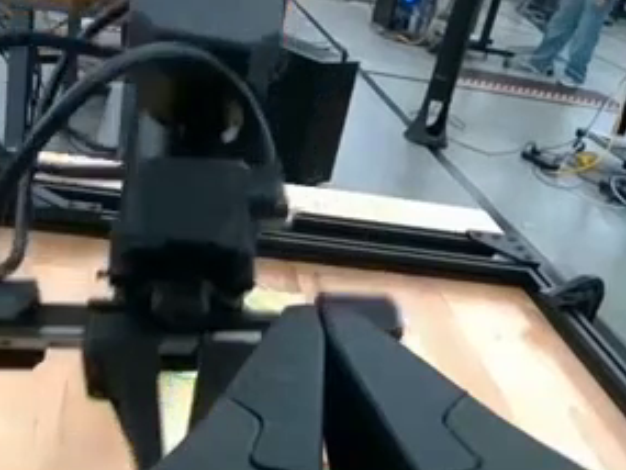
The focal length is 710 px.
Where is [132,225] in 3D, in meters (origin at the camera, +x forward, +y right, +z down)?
(0.250, -0.065, -0.004)

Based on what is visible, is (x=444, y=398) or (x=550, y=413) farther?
(x=550, y=413)

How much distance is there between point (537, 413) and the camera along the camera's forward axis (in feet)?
1.827

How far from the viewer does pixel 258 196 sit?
25.8cm

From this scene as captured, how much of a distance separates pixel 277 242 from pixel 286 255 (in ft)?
0.051

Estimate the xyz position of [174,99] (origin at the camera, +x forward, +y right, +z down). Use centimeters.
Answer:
(27.5, -5.5, -5.3)

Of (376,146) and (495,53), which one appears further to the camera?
(495,53)

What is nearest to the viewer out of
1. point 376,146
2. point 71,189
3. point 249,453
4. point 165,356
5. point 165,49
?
point 249,453

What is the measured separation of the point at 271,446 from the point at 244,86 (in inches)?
8.86

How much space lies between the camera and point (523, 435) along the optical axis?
68mm

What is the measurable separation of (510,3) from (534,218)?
2.736m

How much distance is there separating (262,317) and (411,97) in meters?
4.348

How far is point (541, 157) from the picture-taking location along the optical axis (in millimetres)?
3962

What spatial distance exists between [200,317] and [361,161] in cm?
315.5

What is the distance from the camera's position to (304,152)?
2.781 meters

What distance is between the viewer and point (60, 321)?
282 mm

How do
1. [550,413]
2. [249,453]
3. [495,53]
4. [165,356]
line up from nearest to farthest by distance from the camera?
[249,453]
[165,356]
[550,413]
[495,53]

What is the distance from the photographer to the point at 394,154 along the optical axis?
11.835 feet

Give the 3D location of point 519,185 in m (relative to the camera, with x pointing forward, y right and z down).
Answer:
(3.703, 1.025, -0.251)

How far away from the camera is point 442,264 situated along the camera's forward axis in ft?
2.373

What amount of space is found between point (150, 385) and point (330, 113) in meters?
2.583

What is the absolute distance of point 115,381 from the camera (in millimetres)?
272

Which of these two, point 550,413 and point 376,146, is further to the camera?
point 376,146
